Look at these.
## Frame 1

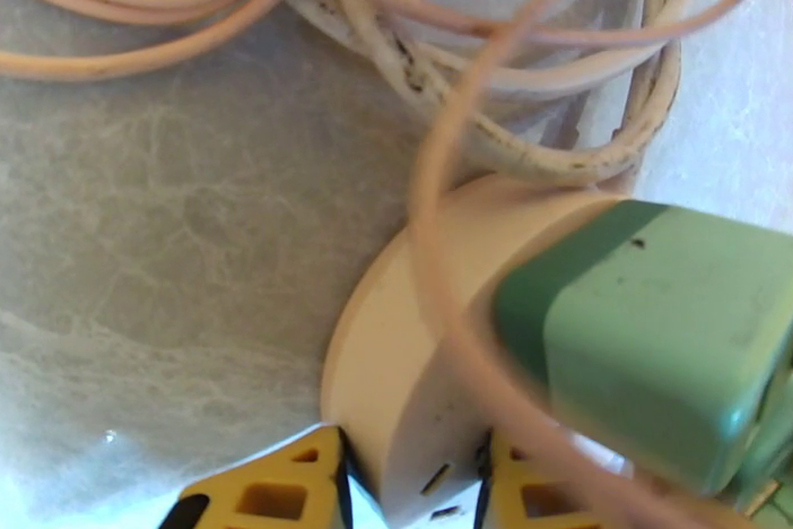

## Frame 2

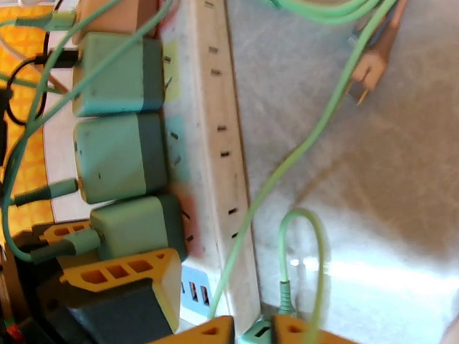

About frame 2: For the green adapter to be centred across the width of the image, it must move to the right.
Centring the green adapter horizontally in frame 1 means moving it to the left.
